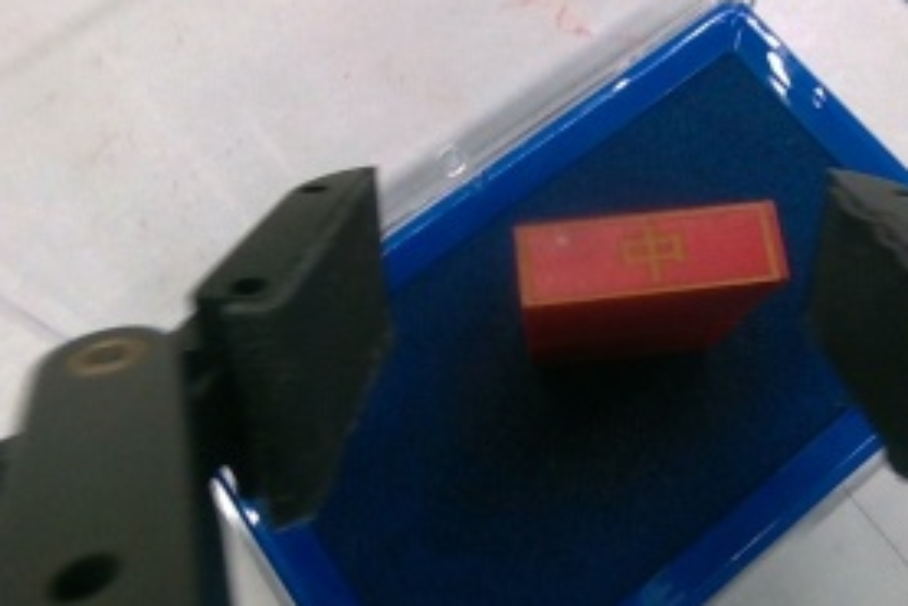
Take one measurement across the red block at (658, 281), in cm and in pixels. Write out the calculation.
True size: about 3.5 cm
Edges: (518, 295), (789, 268)
Size in the image = sqrt((789 - 518)^2 + (295 - 268)^2) = 272 px
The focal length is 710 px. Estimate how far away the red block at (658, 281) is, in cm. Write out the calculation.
Depth = focal length * true size / size in the image = 710 * 3.5 / 272 = 9.1 cm
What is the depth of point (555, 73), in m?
0.157
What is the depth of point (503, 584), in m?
0.115
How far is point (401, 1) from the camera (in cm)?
16.2
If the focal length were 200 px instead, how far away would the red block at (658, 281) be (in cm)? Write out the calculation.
Depth = focal length * true size / size in the image = 200 * 3.5 / 272 = 2.6 cm
